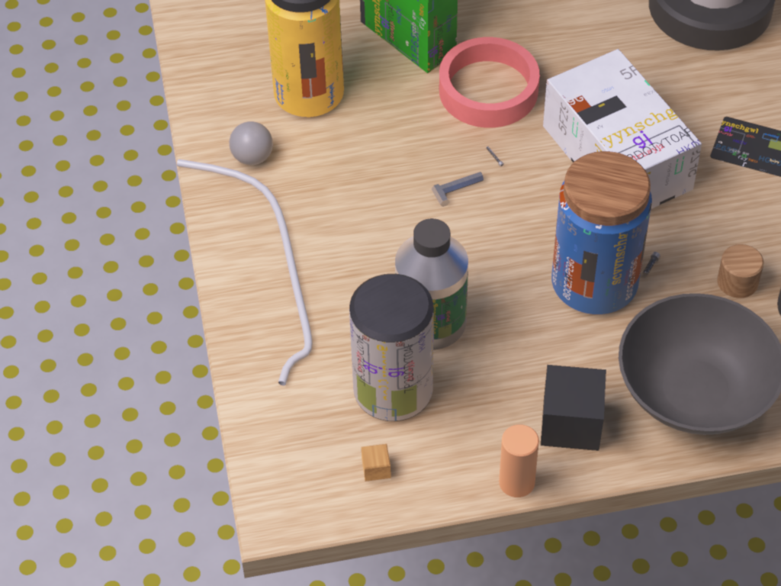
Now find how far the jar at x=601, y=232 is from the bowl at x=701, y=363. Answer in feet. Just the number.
0.5

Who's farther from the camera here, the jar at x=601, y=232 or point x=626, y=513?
point x=626, y=513

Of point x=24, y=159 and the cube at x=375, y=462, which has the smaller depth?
cube at x=375, y=462

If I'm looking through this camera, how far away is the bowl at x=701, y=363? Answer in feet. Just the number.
5.0

